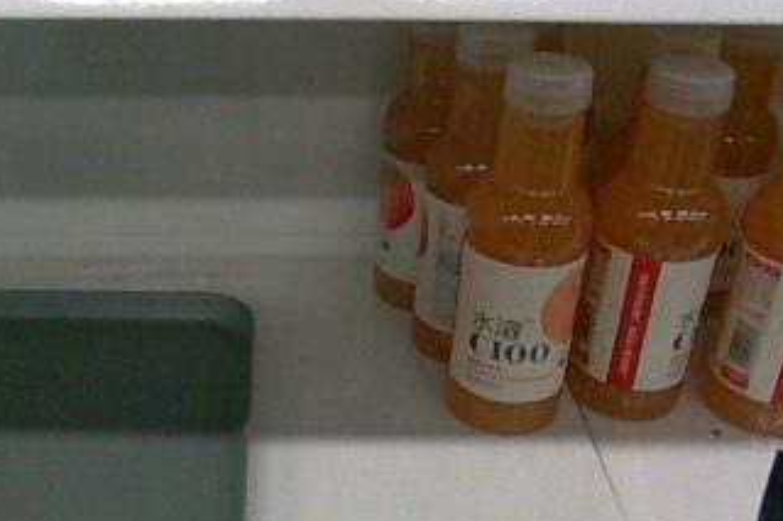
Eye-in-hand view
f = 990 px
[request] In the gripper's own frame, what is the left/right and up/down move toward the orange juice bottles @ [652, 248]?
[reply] The gripper should go 17.2 centimetres to the right and 16.3 centimetres down.
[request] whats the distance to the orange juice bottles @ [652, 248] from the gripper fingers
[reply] 43.3 centimetres from the fingertips.
